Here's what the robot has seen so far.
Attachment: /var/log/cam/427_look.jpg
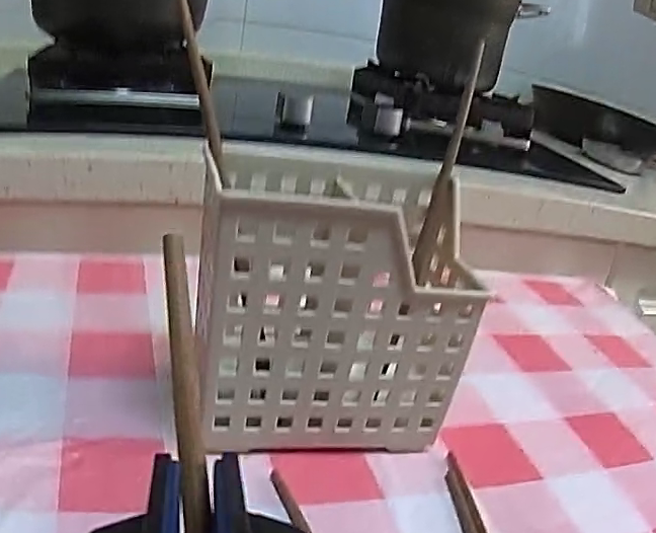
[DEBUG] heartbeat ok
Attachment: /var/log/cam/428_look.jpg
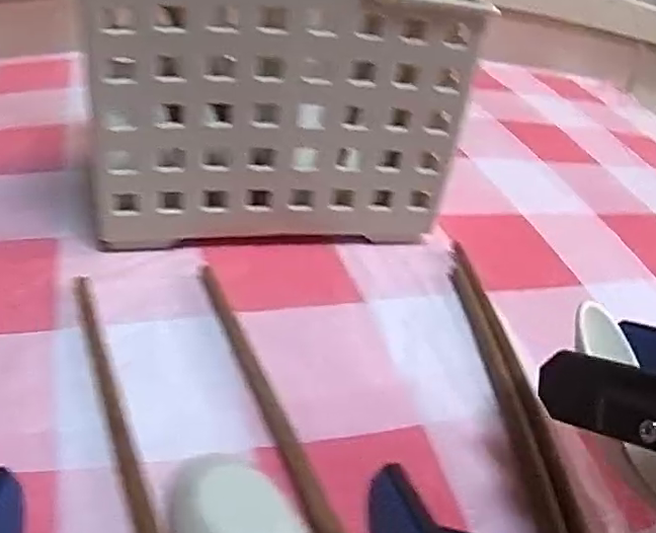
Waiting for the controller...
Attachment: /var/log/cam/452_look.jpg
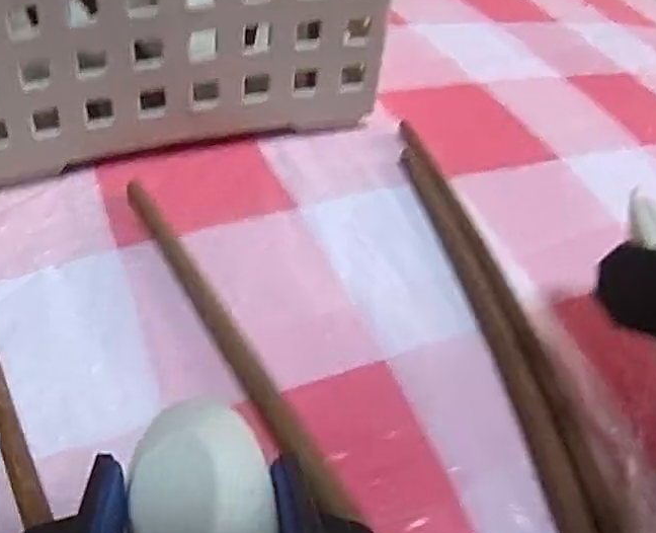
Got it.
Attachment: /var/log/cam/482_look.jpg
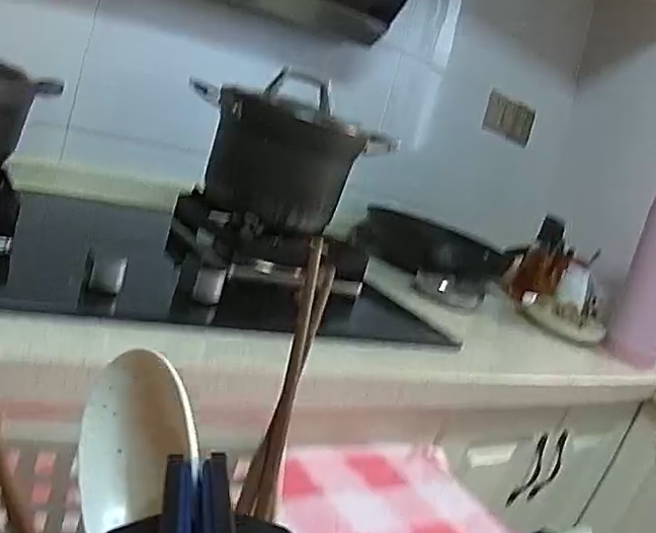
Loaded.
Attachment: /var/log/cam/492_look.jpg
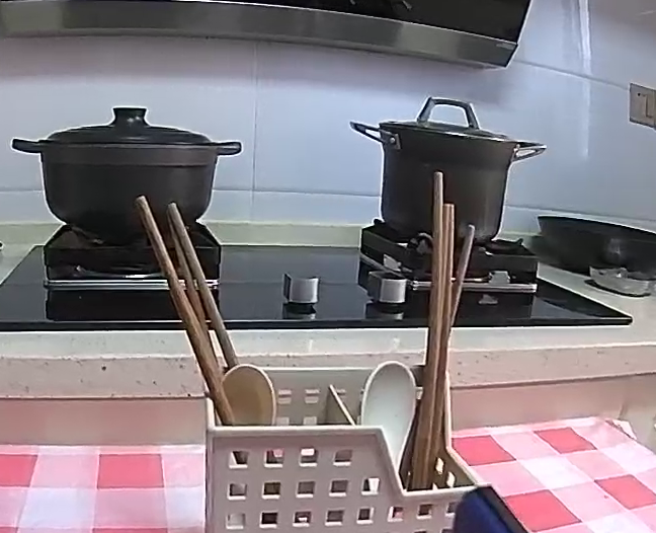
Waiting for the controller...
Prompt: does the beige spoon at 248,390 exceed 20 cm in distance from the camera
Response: yes

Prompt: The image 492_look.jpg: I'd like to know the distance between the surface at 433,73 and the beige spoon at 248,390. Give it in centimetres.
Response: 100.4 cm

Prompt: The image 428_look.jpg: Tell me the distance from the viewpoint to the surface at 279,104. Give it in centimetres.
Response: 21.5 cm

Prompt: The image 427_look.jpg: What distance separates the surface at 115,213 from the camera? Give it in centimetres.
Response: 50.8 cm

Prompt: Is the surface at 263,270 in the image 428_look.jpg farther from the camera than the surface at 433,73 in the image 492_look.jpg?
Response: no

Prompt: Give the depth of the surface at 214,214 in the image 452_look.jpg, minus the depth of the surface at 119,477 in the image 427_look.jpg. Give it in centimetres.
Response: -10.4 cm

